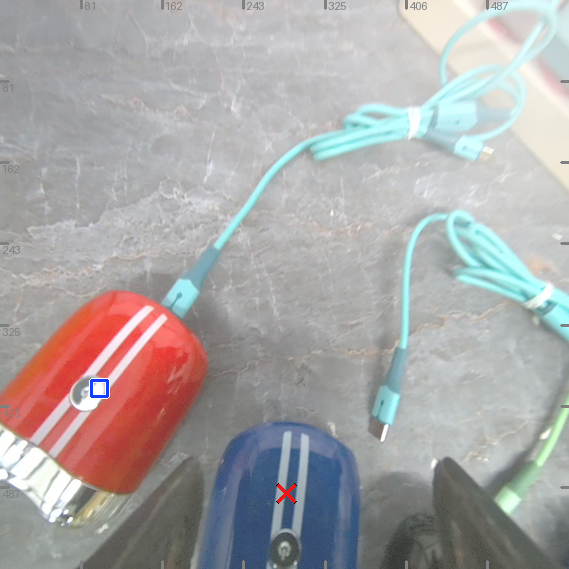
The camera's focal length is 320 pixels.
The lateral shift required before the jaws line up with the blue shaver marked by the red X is 1.1 cm left.
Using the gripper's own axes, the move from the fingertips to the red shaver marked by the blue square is 7.4 cm left, 1.1 cm up and 2.0 cm forward.
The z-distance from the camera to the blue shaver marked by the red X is 10.8 cm.
